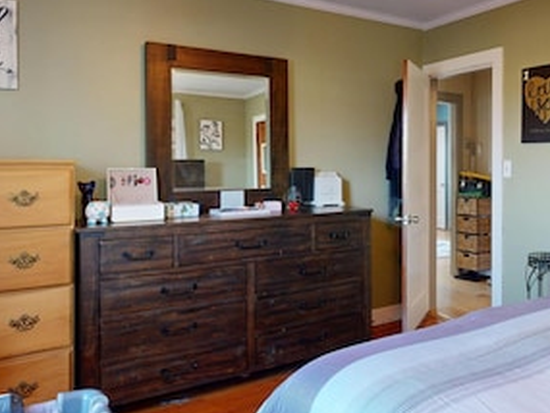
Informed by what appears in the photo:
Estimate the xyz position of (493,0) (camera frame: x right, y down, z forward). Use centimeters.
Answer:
(152, -144, 321)

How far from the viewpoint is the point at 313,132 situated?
367 cm

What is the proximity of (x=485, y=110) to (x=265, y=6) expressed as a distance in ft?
11.2

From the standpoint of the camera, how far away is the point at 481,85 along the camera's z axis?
560cm

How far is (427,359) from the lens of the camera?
1.24 m

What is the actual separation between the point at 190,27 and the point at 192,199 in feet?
3.48

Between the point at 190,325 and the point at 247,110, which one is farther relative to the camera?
the point at 247,110

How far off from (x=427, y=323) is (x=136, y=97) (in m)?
2.61

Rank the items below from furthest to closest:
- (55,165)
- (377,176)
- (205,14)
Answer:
(377,176), (205,14), (55,165)

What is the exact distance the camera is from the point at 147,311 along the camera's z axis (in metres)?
2.79

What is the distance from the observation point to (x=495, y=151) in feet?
10.8

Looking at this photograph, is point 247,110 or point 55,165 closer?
point 55,165

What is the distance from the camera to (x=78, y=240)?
270 cm

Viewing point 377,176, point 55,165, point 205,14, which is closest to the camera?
point 55,165

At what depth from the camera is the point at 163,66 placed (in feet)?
10.5

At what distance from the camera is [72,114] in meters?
3.09

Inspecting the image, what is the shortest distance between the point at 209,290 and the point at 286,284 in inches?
17.4

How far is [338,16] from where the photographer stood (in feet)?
12.0

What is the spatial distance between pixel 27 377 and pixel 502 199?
279cm

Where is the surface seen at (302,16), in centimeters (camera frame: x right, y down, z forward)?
(20, -135, 355)

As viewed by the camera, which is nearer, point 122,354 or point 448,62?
point 122,354

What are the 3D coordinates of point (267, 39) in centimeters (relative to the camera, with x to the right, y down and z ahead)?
(-3, -114, 347)

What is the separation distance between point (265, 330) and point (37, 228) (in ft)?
4.07
